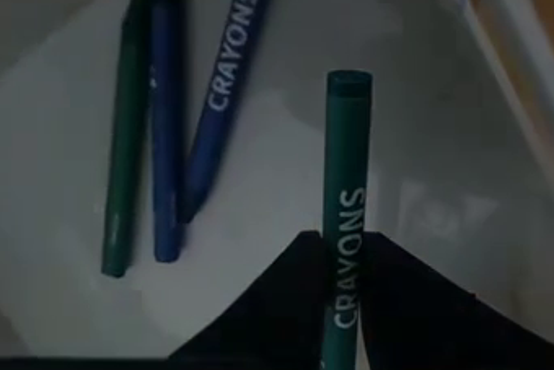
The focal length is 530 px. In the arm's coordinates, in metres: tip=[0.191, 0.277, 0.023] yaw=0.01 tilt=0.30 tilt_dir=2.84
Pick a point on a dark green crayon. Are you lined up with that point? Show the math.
Dark green crayon: pixel (344, 240)
Spot straight below the gripper: (377, 208)
Offset right in the image ≈ 0.001 m
Offset up in the image ≈ 0.010 m (measured parallel to the ground, though from here the point appears below the landing spot)
Image right, in the arm's axes = (cos(yaw), sin(yaw)) = (cos(0.01), sin(0.01)) = (1.000, 0.010)
Image up, in the arm's axes = (-sin(yaw), cos(yaw)) = (-0.010, 1.000)
Move = offset right * image right + offset up * image up = 0.001 * (1.000, 0.010) + 0.010 * (-0.010, 1.000) = (0.001, 0.010) m
Goal = tip + move = (0.191, 0.277) + (0.001, 0.010) = (0.192, 0.287) m
Length of the move = sqrt(0.001^2 + 0.010^2) = 0.010 m
Lined up (within 0.02 m)? 0.010 < 0.02, so yes
